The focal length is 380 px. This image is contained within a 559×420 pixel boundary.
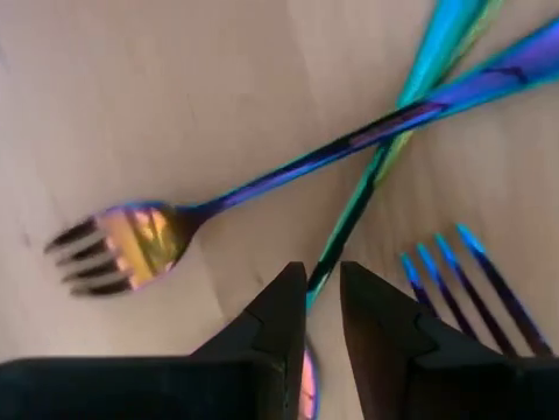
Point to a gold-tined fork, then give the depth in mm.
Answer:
(124, 246), 115 mm

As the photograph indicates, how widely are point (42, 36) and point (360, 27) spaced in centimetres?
9.8

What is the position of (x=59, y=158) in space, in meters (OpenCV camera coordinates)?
(-0.073, -0.017, 0.129)

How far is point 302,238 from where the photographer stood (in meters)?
0.115

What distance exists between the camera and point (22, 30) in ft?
0.398

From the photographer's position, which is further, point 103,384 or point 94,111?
point 94,111

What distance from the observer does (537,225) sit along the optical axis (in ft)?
0.324

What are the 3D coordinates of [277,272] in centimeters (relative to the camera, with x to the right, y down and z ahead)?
(0.0, 2.0, 12.0)

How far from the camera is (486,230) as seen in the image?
0.102 m

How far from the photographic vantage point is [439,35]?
3.68 inches

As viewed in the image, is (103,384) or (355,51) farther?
(355,51)

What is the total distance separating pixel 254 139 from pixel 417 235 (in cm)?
5.5

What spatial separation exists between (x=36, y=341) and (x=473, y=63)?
0.179 m

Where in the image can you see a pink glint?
[306, 379]

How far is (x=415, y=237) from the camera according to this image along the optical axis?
4.21 inches

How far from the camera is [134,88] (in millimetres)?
117

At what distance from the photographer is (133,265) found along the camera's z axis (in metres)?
0.117

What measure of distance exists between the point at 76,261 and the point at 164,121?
0.055 m
